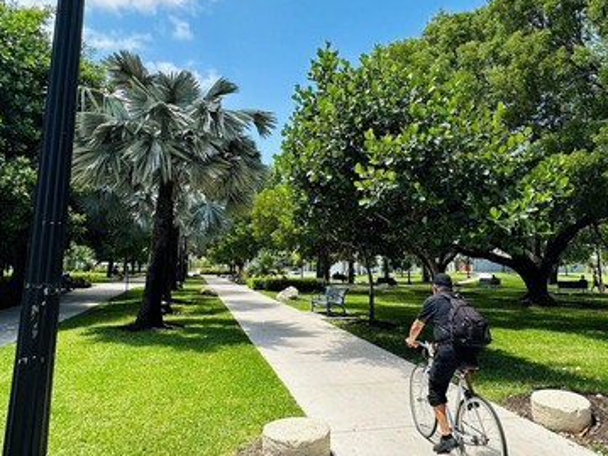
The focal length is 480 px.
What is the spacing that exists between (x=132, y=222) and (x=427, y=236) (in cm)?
2143

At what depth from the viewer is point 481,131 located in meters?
9.29

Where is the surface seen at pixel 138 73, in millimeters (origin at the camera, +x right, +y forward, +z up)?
(-5009, 14543, 4748)

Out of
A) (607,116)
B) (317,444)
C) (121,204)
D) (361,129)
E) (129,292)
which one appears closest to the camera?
(317,444)

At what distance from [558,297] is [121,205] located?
24.5 meters

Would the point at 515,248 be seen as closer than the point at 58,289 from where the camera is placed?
No

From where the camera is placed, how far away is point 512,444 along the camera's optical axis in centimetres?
522

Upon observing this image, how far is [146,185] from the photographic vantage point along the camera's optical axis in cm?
1401

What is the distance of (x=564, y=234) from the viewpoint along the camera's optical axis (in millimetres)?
20308

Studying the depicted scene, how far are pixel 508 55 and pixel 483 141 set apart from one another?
895 cm

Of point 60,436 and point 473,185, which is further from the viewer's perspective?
point 473,185

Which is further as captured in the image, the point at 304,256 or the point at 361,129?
the point at 304,256

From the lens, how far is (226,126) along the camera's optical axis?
14.4m

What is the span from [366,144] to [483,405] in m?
6.17

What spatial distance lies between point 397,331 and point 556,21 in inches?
470

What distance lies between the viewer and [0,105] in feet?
49.0

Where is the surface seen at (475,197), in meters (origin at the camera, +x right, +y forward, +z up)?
(3.22, 8.72, 0.59)

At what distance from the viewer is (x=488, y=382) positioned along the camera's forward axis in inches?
309

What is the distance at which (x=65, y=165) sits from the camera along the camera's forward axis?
8.86ft

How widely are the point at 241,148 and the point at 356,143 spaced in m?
5.55

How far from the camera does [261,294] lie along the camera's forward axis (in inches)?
1168

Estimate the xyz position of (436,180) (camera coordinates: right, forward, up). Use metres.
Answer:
(2.54, 8.91, 0.93)

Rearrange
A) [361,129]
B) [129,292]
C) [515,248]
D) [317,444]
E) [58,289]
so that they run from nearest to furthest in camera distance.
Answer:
[58,289] → [317,444] → [515,248] → [361,129] → [129,292]
